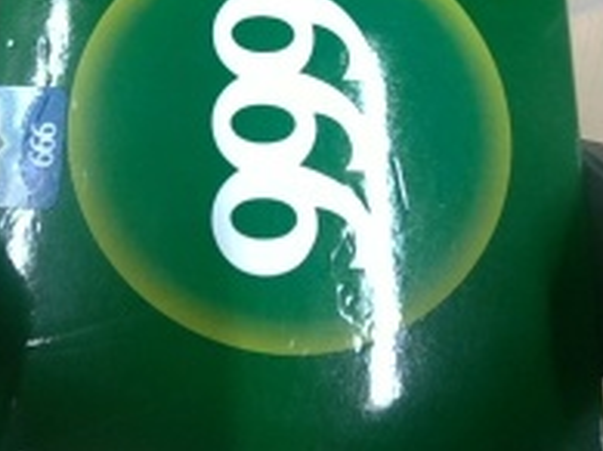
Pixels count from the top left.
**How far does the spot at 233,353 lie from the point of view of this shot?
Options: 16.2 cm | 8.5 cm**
8.5 cm

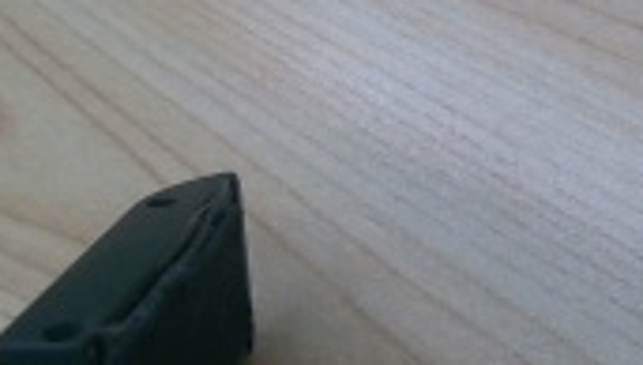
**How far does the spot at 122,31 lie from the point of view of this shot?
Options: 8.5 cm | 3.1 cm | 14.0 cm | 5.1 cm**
14.0 cm

